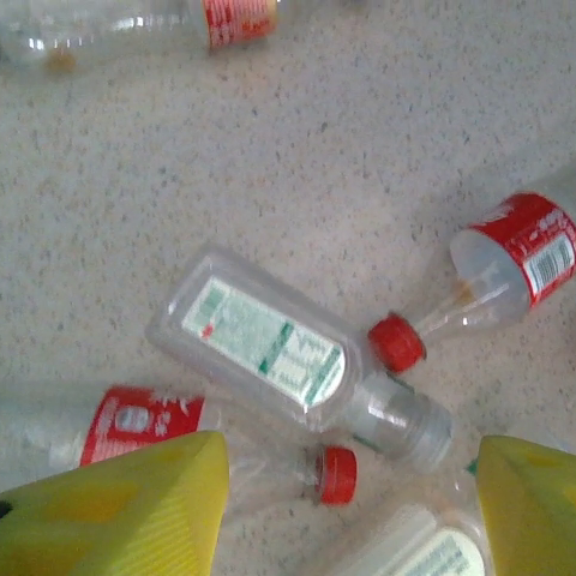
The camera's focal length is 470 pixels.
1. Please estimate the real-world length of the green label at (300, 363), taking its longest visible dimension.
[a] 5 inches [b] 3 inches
b
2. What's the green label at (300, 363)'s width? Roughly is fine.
1 inch
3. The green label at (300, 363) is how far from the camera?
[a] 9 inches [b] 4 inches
a
